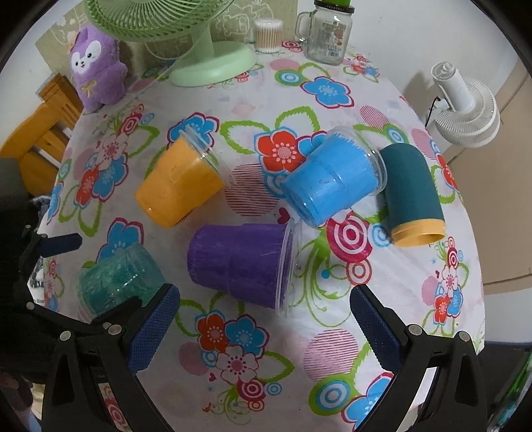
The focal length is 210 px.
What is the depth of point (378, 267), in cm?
19.1
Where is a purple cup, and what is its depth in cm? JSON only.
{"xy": [242, 262], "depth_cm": 13.2}
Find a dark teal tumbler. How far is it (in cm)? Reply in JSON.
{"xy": [412, 192], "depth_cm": 16.0}
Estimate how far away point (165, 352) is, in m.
0.170
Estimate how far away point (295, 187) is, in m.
0.163
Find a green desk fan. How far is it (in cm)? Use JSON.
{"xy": [212, 63], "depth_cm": 27.1}
